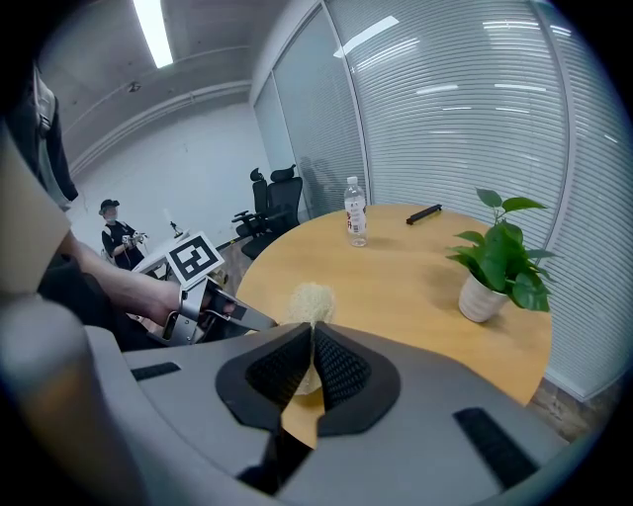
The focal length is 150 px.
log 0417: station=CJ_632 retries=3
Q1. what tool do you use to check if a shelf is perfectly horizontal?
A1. a spirit level

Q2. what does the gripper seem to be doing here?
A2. it seems to be holding a pale, fuzzy-looking object over a round table.

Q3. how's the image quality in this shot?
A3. it's a bright indoor fisheye view with dark corners and some blur up close on the left.

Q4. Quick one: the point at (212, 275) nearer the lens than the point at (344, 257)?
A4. Yes.

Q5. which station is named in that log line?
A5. CJ_632

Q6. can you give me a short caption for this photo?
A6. gripper at work in a bright office

